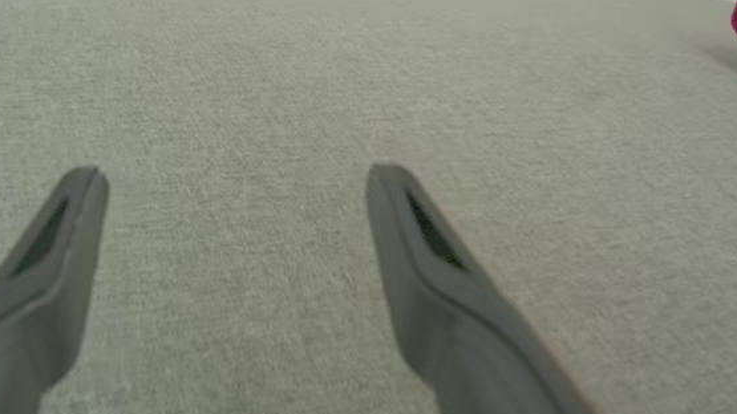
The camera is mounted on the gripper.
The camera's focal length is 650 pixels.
> The spot at pixel (x=67, y=211): more than 20 cm from the lens or not?
No
> I'd like to know the distance between the spot at pixel (x=173, y=398) and the spot at pixel (x=562, y=41).
28.9 cm
> What's the 3D distance the spot at pixel (x=534, y=205) to the spot at pixel (x=5, y=292)?
18.1 cm
> I'd like to know the distance between the spot at pixel (x=247, y=315) and the spot at pixel (x=67, y=211).
7.8 cm
> Is the spot at pixel (x=173, y=398) at less than 6.6 cm from the camera?
No
